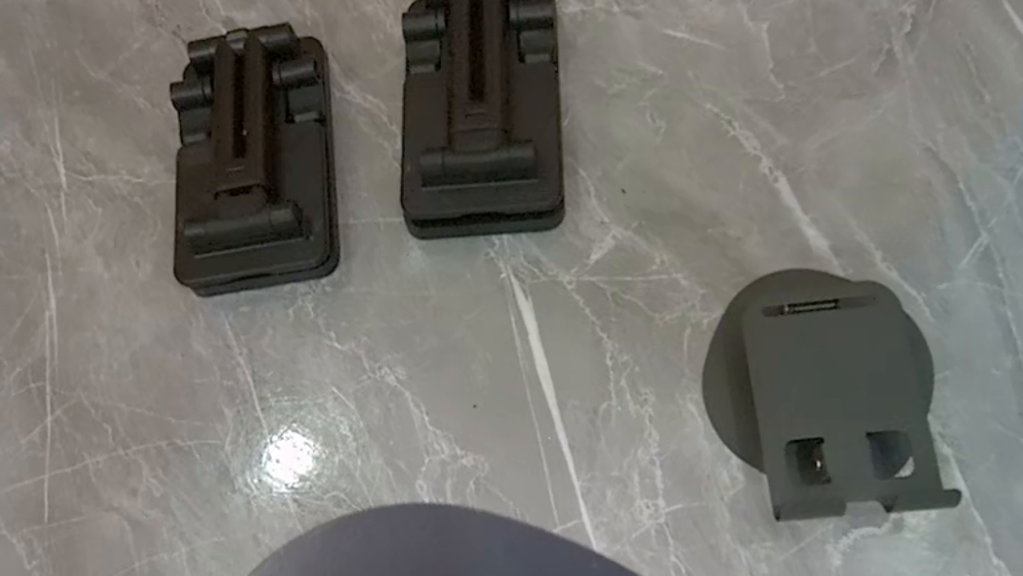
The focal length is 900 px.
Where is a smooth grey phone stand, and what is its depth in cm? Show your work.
Position in the image: (817, 355)
Opposite edges: (795, 270), (846, 510)
Size in pixels = √((846 − 795)² + (510 − 270)²) = 245 px
Physical size ≈ 8.9 cm
Depth = focal length × physical size / size in pixels = 900 × 8.9 / 245 = 32.7 cm
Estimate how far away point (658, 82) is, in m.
0.406
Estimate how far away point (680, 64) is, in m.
0.407
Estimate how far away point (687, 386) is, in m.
0.362
